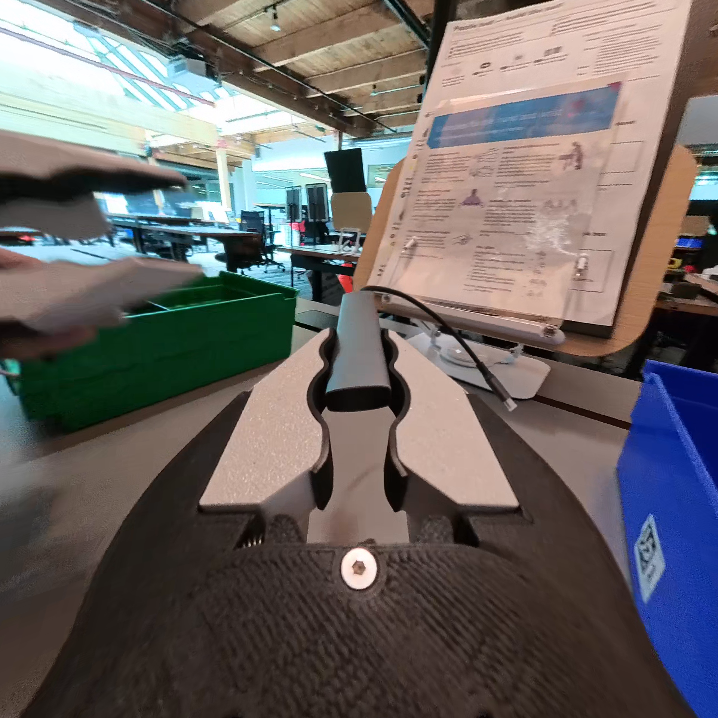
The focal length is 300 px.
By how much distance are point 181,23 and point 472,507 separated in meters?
6.580

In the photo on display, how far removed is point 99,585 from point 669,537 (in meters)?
0.230

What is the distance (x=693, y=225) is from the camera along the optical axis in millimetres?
3711

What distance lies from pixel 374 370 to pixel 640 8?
575 mm

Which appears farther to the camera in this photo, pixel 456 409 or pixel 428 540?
pixel 456 409

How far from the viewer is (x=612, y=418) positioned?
35.8 centimetres

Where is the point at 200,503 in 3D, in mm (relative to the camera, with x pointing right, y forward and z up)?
(-33, 63, -30)

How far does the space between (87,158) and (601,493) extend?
39.0cm

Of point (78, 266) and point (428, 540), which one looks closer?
point (428, 540)

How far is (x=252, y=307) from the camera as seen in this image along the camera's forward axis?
37.7cm

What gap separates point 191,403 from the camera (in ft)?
1.100

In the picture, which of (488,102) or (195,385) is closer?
(195,385)

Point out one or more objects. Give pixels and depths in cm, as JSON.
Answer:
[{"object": "tabletop", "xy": [575, 439], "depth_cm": 31.8}, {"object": "grey hub", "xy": [358, 361], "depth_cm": 11.1}]

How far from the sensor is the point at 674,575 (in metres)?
0.139

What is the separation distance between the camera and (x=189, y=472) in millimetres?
69

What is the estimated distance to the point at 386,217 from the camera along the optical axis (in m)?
0.442

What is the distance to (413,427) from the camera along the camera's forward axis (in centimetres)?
8.1

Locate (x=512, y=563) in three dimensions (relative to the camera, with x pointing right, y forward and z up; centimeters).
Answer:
(2.6, 5.0, -3.4)
